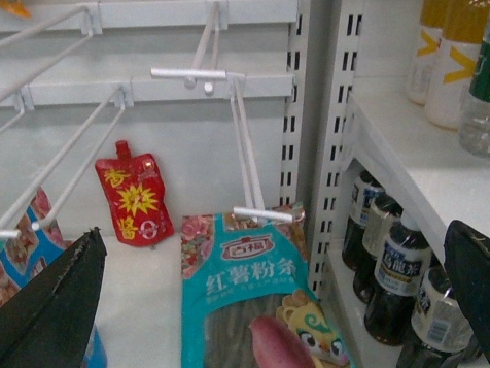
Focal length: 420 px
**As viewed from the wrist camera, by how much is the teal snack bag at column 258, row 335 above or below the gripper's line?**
Looks like 34.0 cm down.

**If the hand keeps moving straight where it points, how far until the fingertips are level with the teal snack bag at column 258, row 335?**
About 22.0 cm.

